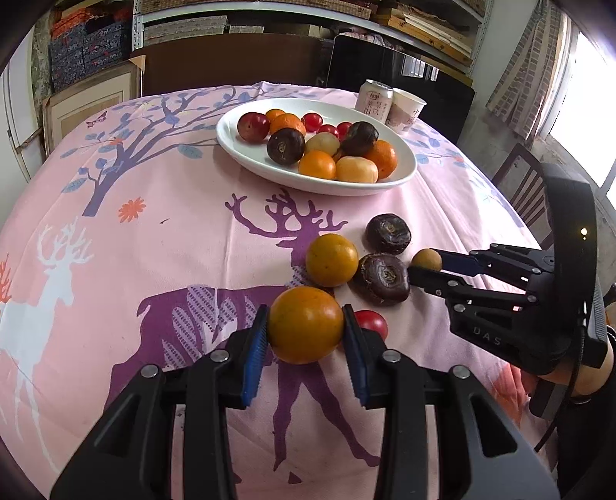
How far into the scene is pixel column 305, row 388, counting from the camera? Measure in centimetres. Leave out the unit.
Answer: 12.7
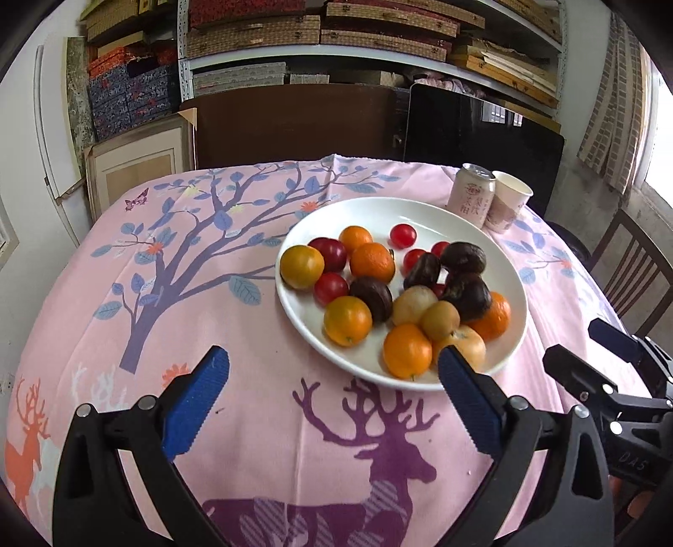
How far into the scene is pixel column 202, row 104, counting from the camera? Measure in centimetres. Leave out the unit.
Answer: 77.4
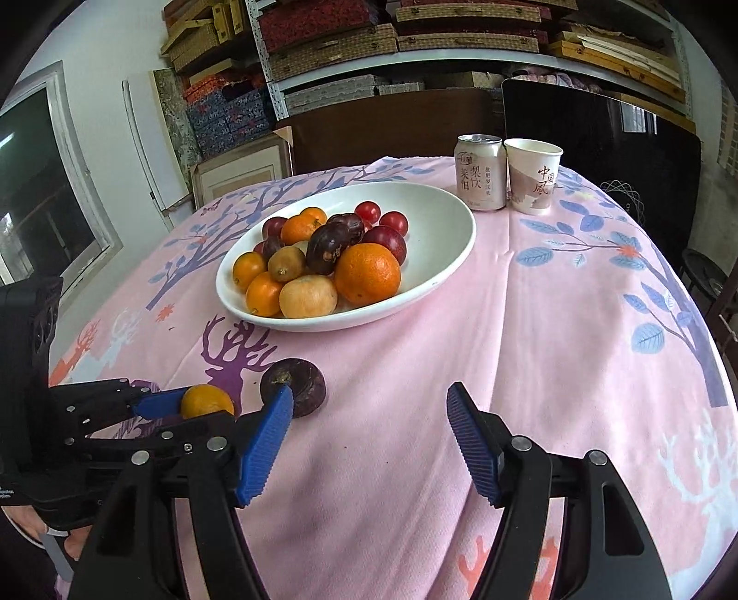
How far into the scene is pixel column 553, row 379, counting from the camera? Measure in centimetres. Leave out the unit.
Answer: 14.4
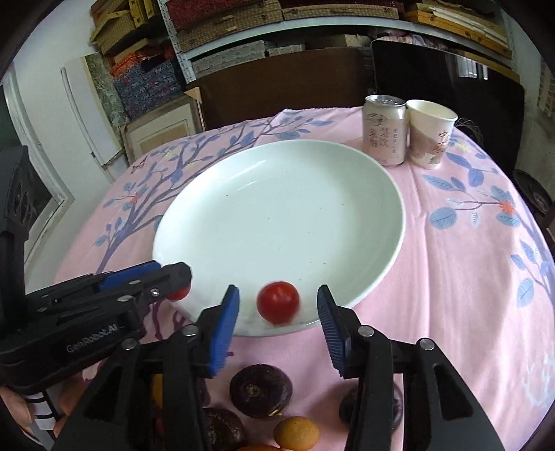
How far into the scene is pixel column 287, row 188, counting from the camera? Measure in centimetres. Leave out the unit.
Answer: 25.4
